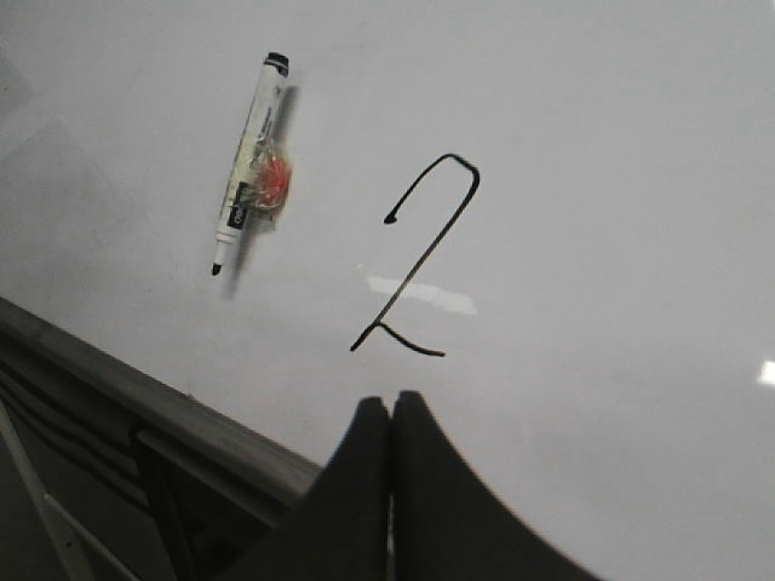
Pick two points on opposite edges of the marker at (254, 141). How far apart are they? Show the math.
True size ≈ 13.6 cm
Edges: (217, 273), (279, 53)
Size in pixels = √((279 − 217)² + (273 − 53)²) = 229 px
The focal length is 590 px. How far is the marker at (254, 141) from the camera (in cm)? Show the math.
Distance from the camera = focal length × true size ÷ size in pixels = 590 × 13.6 ÷ 229 = 35.0 cm
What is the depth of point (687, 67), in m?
0.242
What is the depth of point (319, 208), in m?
0.344
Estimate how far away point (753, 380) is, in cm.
20.9
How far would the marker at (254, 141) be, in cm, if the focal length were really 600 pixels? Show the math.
Distance from the camera = focal length × true size ÷ size in pixels = 600 × 13.6 ÷ 229 = 35.6 cm
